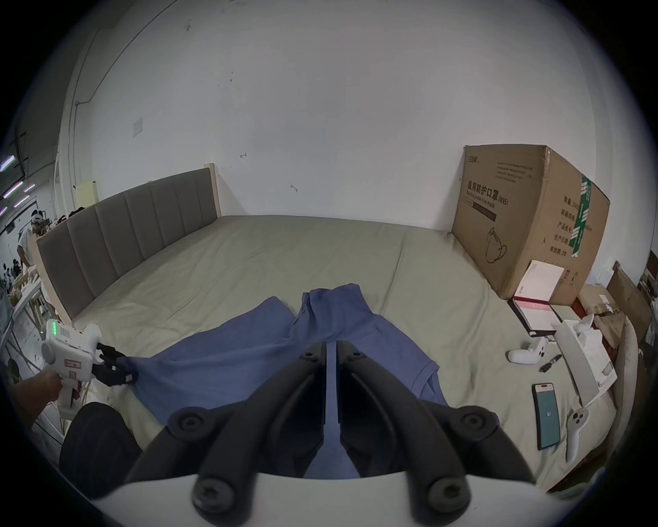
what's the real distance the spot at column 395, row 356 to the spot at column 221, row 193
roughly 136.0 cm
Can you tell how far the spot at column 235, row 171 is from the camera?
roughly 105.8 cm
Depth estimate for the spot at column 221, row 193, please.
roughly 115.1 cm
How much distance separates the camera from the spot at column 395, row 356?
roughly 33.0 cm
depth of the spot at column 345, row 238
roughly 81.8 cm
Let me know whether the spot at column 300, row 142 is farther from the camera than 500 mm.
yes
